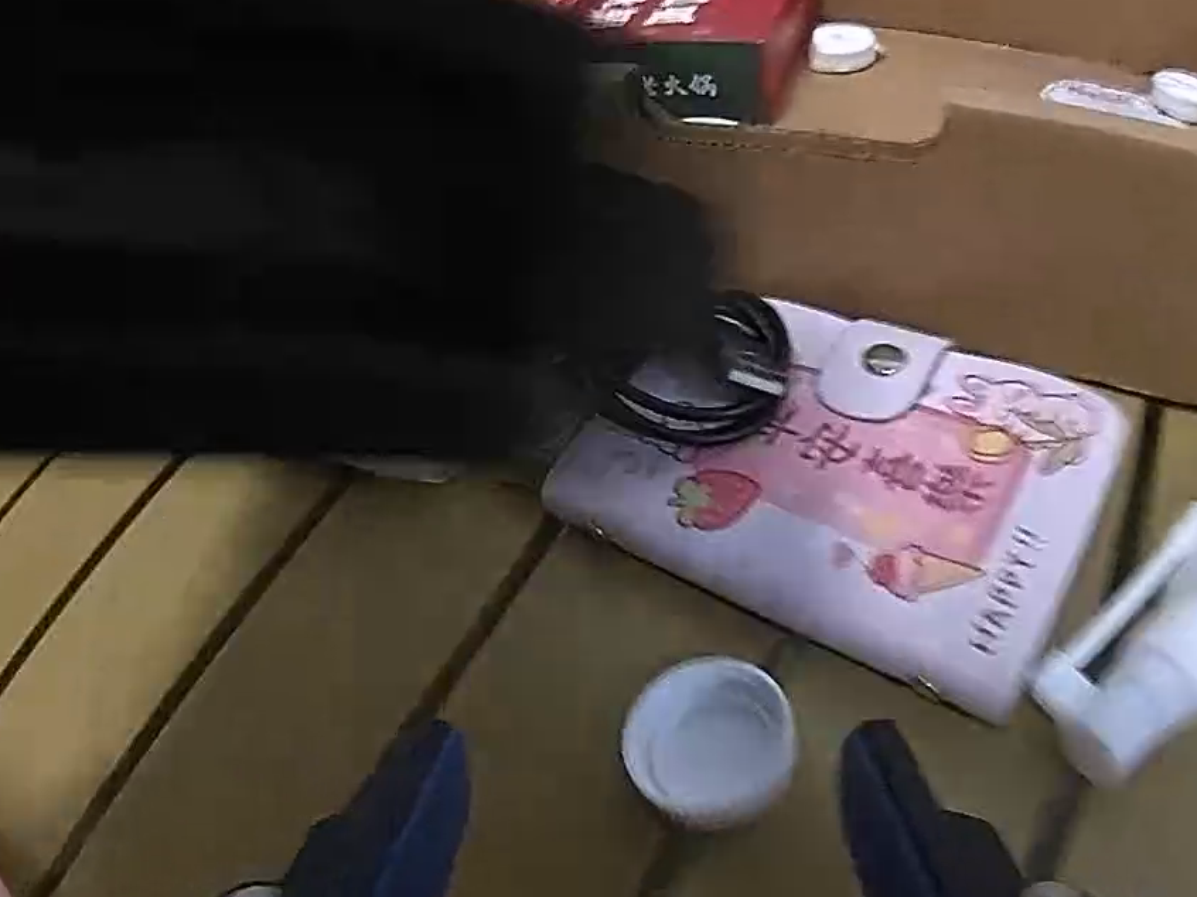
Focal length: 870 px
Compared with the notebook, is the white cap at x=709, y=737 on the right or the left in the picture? Left
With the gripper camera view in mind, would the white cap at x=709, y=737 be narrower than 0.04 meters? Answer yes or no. Yes
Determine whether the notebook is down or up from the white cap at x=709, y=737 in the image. Up
